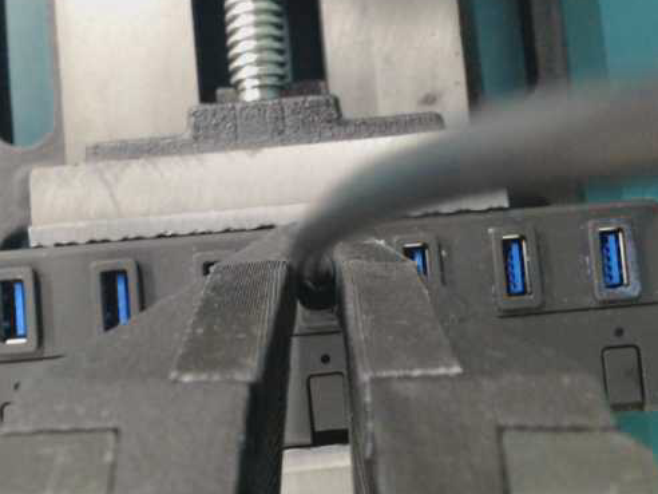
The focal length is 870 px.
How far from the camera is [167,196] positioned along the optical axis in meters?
0.184

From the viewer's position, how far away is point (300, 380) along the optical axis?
187 mm

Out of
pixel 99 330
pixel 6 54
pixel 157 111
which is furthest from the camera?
pixel 6 54

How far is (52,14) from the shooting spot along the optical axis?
0.698 feet

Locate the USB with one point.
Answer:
(316, 272)

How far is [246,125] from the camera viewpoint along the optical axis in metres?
0.191

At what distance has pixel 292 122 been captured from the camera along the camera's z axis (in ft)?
0.626

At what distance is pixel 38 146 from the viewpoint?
0.226m

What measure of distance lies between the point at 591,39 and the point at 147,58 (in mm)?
124

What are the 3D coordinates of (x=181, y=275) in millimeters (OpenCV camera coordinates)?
(-31, 6, 182)

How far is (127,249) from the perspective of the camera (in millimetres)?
182

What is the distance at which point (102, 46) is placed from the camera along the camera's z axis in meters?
0.210

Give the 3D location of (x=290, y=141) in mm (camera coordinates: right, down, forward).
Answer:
(-8, -23, 189)

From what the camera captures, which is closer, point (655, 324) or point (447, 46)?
point (655, 324)

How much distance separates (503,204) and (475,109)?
1.75 inches

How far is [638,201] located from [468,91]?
0.168 feet

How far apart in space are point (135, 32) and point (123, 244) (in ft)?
0.191

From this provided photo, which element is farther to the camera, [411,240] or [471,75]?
[471,75]
